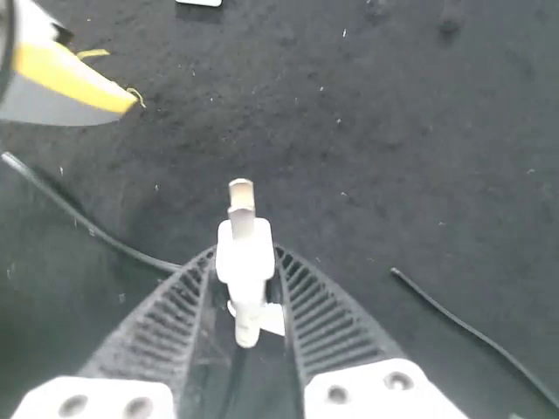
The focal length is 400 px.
**Depth to the white two-prong plug @ 241,248, please. In centimetres, please.**
Approximately 11.7 centimeters

**the surface at 515,173 further from lens than the surface at 232,392**
Yes

**Give me the range from the camera to the surface at 446,220. In centimetres, please.**
Approximately 22.8 centimeters

